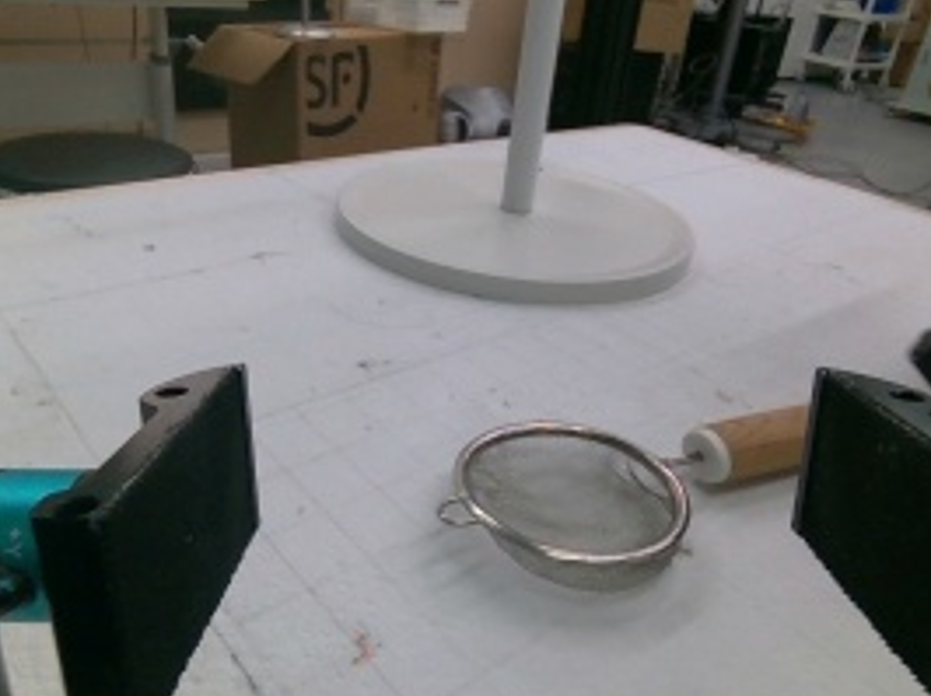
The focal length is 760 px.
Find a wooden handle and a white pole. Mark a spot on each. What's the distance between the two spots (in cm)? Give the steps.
Wooden handle: pixel (740, 449), depth ≈ 25.3 cm
White pole: pixel (519, 169), depth ≈ 43.3 cm
Offset across the image ≈ 15.4 cm
Depth offset = 43.3 − 25.3 = 18.0 cm
Distance = √(offset across the image² + depth offset²) = √(15.4² + 18.0²) = 23.7 cm
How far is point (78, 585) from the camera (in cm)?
6.8
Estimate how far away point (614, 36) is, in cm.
236.9
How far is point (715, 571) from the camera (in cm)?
22.4
